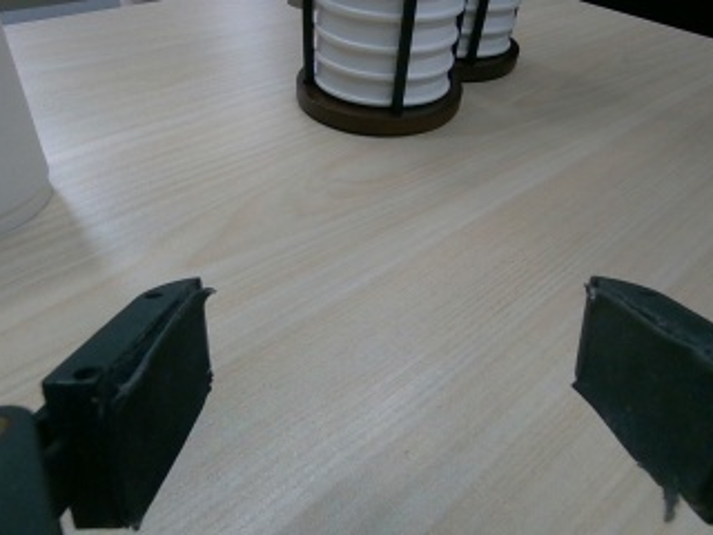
Input: I need the actual distance from point (424, 420) to point (511, 422), not the on-screen one. (Unit: millimetres) No need to be exact.
Output: approx. 27 millimeters
Input: What distance separates point (38, 348) from the camera? (Unit: millimetres) No need to be exact.
Output: approx. 167 millimeters
Input: Need depth of point (555, 337) from the camera. (Unit: millimetres) No need to be exact.
Output: approx. 177 millimeters
